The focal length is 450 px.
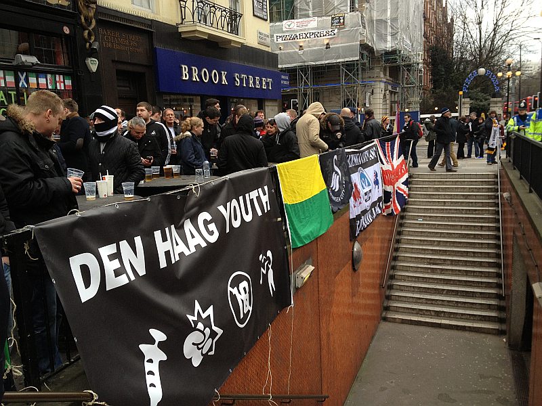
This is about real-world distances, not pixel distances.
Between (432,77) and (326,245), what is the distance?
5266 centimetres

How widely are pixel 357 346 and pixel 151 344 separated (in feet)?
24.2

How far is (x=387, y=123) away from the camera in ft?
59.7

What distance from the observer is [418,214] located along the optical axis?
1361cm

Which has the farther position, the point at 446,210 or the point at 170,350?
the point at 446,210

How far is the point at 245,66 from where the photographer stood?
16562 mm

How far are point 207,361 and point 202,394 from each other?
0.21 metres

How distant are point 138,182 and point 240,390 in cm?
268

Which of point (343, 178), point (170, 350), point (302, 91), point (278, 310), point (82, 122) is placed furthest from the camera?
point (302, 91)

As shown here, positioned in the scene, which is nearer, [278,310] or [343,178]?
[278,310]

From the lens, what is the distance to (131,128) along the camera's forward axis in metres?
6.15

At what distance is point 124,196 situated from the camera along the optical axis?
4.13m

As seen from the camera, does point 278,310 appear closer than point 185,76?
Yes

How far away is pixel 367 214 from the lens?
9.05 metres

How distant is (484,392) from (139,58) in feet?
36.4

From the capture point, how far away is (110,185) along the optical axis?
4348 mm

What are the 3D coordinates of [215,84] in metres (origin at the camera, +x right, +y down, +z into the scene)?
(-1.85, -3.96, 14.98)

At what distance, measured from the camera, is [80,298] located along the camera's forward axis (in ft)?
6.78

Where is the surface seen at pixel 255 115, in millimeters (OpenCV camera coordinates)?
(-412, -2272, 11586)

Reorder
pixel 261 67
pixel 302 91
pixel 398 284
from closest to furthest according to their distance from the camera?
pixel 398 284 → pixel 261 67 → pixel 302 91

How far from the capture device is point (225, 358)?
335 centimetres

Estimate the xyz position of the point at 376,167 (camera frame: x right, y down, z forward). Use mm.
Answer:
(2248, -759, 9547)

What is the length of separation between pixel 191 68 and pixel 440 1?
6787cm
